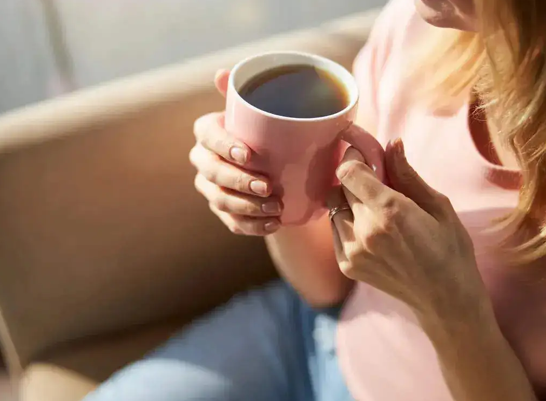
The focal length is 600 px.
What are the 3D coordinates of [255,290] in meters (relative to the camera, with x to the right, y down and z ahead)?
(-0.03, 0.13, 0.90)

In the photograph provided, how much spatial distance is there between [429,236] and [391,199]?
0.05 metres

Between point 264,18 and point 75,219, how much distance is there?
2.08ft

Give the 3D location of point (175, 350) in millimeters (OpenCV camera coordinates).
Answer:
(-130, 199, 794)

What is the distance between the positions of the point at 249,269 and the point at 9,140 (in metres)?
0.42

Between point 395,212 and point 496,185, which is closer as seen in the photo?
point 395,212

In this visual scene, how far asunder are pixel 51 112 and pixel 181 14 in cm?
51

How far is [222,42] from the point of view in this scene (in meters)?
1.26

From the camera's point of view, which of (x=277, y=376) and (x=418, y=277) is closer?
(x=418, y=277)

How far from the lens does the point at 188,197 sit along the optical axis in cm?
84

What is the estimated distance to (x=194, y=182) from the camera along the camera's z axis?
784 millimetres

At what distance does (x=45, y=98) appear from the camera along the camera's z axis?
1.31 m

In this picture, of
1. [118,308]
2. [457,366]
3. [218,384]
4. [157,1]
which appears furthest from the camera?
[157,1]

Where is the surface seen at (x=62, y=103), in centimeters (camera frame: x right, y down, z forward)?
(-28, -13, 78)

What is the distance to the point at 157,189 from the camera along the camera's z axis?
2.69 ft

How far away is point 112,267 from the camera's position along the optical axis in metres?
0.85

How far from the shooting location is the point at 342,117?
0.48m

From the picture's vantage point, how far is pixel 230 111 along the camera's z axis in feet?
1.69

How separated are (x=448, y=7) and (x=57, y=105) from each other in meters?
0.52

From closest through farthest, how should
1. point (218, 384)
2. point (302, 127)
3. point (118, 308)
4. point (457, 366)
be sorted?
point (302, 127) < point (457, 366) < point (218, 384) < point (118, 308)

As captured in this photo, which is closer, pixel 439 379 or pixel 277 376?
pixel 439 379

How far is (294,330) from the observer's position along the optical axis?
85 cm

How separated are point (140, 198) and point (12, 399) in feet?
2.55
